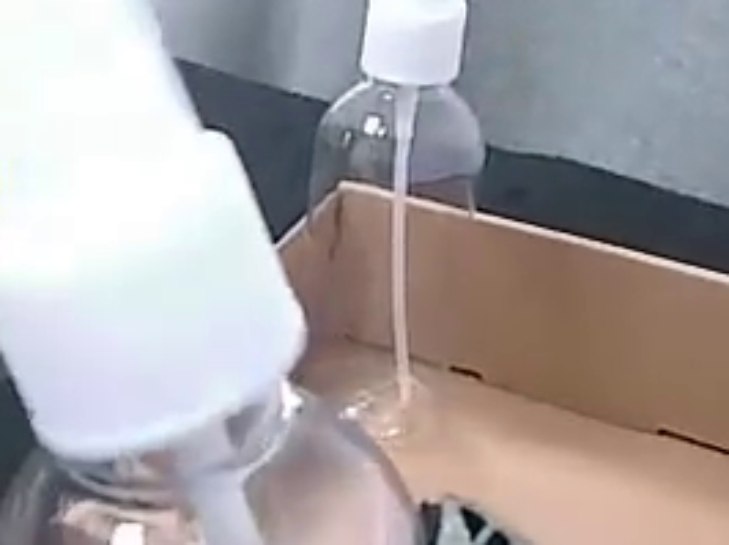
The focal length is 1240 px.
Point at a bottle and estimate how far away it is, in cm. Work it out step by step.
Position in the image: (404, 138)
Edge pixels: (319, 137), (479, 176)
Size in pixels = √((479 - 319)² + (176 - 137)²) = 165 px
Real size ≈ 4.2 cm
Depth = focal length · real size / size in pixels = 1240 · 4.2 / 165 = 31.6 cm
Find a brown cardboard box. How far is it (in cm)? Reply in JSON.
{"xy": [713, 442], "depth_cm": 32.1}
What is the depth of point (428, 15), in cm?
29.8
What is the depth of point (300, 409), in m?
0.115
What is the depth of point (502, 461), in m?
0.317
